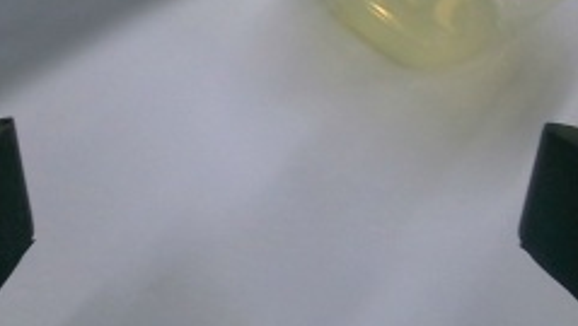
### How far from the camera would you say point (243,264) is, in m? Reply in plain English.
Point (243,264) sits about 0.147 m away.

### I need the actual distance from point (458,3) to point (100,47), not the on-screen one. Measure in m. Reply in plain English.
Around 0.146 m.

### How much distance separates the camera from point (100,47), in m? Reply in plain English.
Roughly 0.173 m.

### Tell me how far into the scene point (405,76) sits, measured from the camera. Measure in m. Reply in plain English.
That's 0.197 m.

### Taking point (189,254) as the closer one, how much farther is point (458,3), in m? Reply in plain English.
About 0.079 m further away.

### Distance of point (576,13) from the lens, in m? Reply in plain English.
About 0.238 m.

